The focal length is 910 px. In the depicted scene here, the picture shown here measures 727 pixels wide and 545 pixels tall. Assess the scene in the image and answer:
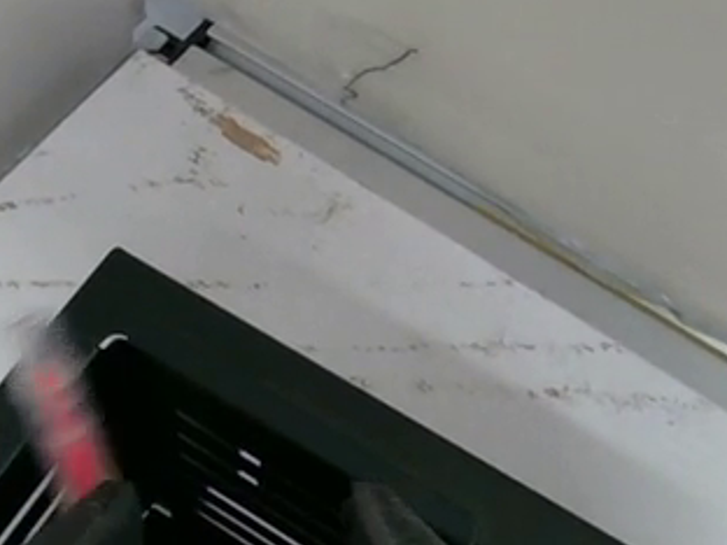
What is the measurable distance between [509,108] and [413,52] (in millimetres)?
39

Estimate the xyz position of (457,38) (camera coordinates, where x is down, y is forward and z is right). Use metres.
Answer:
(-0.077, 0.322, 0.031)

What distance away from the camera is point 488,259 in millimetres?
344

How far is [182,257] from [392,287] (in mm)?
75

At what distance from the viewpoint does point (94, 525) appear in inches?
4.49

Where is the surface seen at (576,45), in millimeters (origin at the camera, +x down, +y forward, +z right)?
(-68, 296, 64)

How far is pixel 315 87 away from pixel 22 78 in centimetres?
11.7

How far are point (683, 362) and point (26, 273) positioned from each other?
0.23 metres

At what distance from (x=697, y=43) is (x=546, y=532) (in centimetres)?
17.2

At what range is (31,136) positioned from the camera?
37.8 centimetres

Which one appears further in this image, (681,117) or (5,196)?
(5,196)

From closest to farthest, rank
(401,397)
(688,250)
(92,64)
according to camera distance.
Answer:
(401,397), (688,250), (92,64)

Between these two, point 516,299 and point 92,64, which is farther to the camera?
point 92,64

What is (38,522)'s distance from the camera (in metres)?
0.15

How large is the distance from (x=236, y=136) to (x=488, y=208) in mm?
100

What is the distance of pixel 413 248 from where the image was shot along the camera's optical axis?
33.7 cm

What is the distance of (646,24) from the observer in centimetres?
27.7

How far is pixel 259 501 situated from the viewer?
0.19 meters

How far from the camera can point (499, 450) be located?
0.988ft

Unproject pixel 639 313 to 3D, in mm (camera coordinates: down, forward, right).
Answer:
(16, 348, 101)

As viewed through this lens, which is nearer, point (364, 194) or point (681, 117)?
point (681, 117)

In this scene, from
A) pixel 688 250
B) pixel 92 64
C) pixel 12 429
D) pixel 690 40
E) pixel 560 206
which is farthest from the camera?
pixel 92 64

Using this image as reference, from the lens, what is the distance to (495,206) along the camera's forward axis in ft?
1.20
